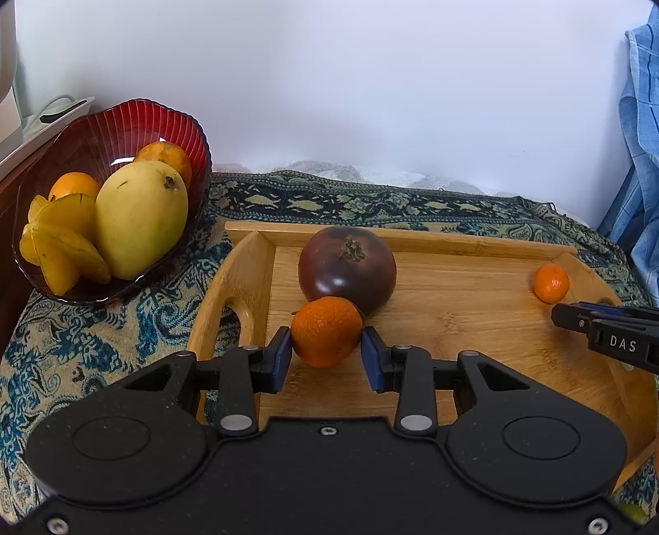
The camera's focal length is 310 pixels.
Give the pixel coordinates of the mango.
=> <142, 217>
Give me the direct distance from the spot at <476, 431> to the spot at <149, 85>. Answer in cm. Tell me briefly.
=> Roughly 49.5cm in a straight line.
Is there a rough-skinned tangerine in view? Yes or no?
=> yes
